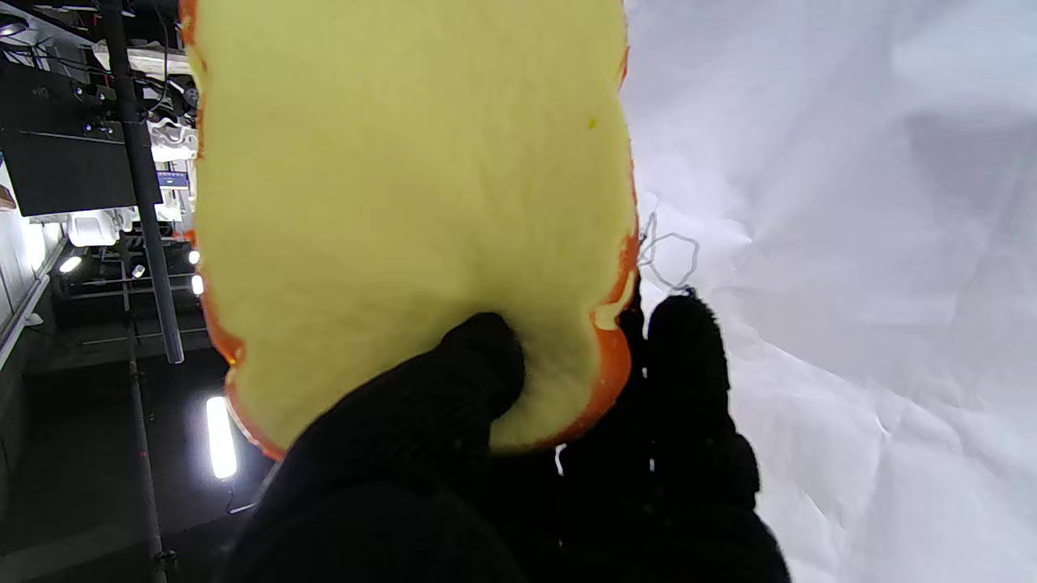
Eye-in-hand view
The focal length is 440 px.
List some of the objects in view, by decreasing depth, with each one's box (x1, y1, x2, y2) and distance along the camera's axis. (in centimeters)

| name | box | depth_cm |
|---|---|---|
| black monitor | [0, 62, 136, 216] | 94.9 |
| white string | [638, 211, 701, 292] | 75.4 |

